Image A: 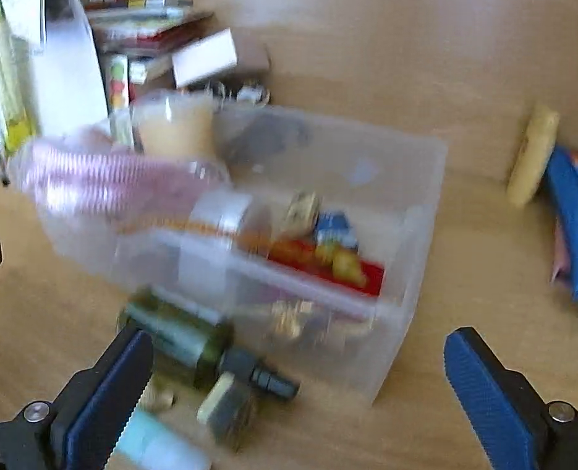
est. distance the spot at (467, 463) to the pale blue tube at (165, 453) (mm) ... 149
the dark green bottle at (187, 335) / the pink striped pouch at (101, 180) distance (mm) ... 82
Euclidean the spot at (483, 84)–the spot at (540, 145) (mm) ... 83
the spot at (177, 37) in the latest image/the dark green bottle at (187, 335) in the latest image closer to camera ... dark green bottle at (187, 335) in the latest image
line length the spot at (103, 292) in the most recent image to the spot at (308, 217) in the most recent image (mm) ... 153
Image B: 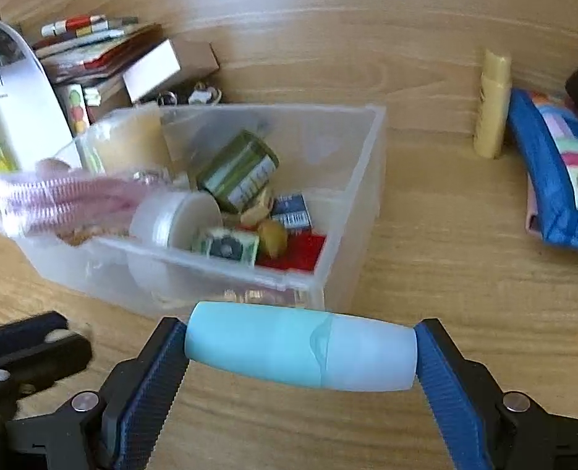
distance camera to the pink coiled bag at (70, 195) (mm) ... 170
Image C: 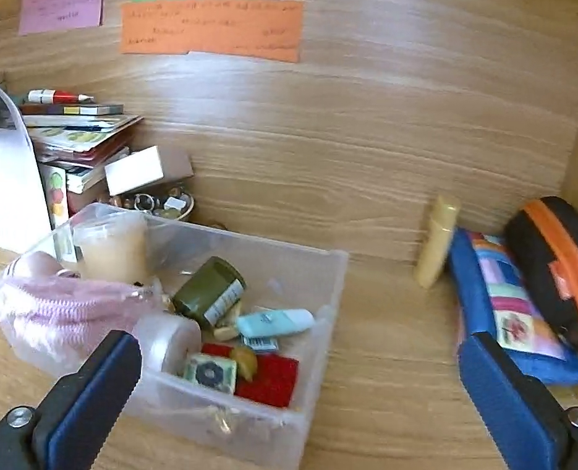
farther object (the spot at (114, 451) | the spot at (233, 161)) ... spot at (233, 161)
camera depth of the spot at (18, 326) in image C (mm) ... 167
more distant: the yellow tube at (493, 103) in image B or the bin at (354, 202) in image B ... yellow tube
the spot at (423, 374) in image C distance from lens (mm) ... 299
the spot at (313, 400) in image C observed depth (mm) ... 186
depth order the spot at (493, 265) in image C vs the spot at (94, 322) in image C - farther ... spot at (493, 265) in image C
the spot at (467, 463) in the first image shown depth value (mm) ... 155
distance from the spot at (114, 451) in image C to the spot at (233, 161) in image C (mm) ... 318
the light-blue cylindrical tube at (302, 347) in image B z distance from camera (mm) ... 107
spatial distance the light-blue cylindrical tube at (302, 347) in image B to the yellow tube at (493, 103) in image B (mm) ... 288
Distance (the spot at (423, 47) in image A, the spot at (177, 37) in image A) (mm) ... 240
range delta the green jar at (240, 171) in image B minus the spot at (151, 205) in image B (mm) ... 60
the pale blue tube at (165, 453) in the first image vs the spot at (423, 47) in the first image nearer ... pale blue tube at (165, 453) in the first image
